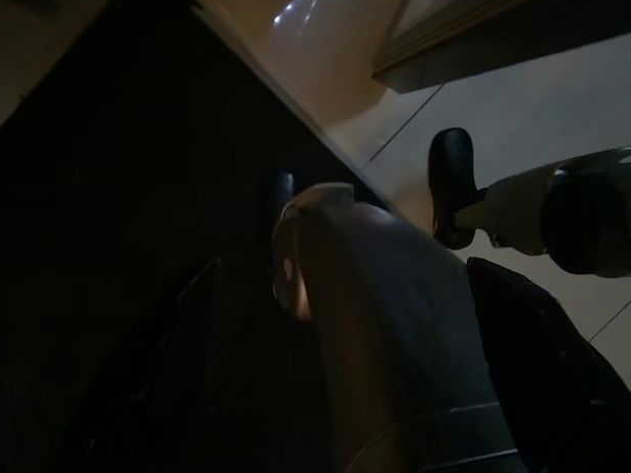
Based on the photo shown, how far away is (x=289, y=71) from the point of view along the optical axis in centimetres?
56.5

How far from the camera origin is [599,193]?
292mm

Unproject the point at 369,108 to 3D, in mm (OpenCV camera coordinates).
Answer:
(78, -184, 597)

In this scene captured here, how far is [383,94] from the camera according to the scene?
1.950 feet

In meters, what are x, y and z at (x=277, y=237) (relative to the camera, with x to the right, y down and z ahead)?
(-0.034, 0.001, 0.374)

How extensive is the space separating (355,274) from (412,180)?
1.691ft

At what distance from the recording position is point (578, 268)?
12.45 inches

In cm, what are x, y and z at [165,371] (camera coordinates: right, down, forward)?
(-2.7, 2.5, 7.7)

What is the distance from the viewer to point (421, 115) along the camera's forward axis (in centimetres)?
61.2

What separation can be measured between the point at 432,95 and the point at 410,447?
0.586 m

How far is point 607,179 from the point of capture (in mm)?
288

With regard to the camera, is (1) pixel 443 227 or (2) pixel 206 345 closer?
(2) pixel 206 345

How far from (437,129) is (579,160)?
0.307 meters

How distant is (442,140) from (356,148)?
0.122 meters

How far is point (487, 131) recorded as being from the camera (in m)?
0.635

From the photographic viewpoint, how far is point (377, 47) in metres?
0.570

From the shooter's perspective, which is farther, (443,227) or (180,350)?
(443,227)

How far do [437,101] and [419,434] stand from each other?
0.586m

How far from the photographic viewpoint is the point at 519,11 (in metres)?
0.232

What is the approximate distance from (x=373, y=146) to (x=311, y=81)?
12.9 centimetres
